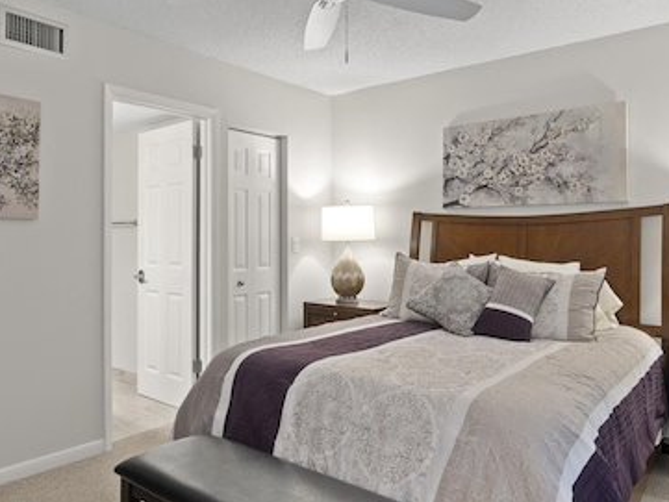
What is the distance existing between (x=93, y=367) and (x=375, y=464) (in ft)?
6.80

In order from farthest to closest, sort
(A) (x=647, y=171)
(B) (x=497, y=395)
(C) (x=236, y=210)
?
(C) (x=236, y=210), (A) (x=647, y=171), (B) (x=497, y=395)

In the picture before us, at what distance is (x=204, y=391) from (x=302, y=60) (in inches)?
101

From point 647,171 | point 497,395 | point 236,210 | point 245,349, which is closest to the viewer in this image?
point 497,395

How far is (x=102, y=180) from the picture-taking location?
323 cm

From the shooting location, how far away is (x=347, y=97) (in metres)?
4.90

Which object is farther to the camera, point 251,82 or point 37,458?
point 251,82

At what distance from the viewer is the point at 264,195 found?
14.7 feet

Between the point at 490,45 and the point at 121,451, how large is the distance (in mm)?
3471

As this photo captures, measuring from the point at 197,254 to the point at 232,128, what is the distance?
97 cm

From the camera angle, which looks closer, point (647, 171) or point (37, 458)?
point (37, 458)

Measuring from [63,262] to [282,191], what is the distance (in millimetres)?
1963

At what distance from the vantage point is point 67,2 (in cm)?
294

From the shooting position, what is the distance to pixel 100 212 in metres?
3.24

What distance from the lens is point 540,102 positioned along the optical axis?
3875 millimetres

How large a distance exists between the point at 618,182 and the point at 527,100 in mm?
833

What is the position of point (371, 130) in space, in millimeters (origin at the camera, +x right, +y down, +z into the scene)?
(304, -1025, 4745)

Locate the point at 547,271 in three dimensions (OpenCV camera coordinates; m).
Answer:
(1.28, 0.12, 3.44)

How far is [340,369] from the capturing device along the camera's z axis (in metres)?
2.14

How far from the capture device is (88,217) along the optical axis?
3170 mm

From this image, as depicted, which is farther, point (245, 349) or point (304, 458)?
point (245, 349)

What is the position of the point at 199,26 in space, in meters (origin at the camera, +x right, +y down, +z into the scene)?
(-0.82, -1.35, 3.31)

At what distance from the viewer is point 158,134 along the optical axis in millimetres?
4246
